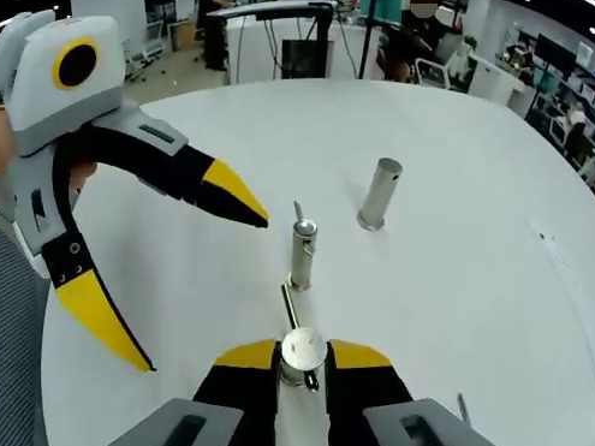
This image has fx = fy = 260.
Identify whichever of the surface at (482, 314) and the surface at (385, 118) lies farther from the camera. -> surface at (385, 118)
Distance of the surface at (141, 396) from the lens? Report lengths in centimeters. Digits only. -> 11.7
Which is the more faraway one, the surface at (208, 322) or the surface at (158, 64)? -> surface at (158, 64)
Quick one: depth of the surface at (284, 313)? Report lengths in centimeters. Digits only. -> 16.8
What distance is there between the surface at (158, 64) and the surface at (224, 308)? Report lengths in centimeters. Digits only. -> 471.3
